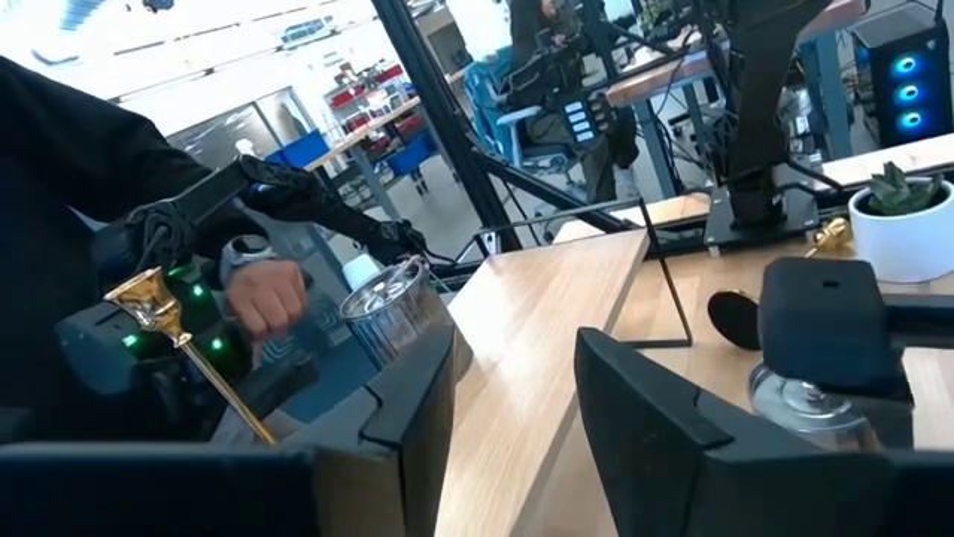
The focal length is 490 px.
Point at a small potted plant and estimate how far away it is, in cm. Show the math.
Position in the image: (896, 209)
Edge pixels: (901, 170), (901, 282)
Size in pixels = 282 - 170 = 112 px
True size ≈ 10.5 cm
Depth = focal length * true size / size in pixels = 490 * 10.5 / 112 = 45.9 cm
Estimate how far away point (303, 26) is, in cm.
469.0
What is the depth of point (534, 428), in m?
0.307
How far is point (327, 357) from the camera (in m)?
1.668
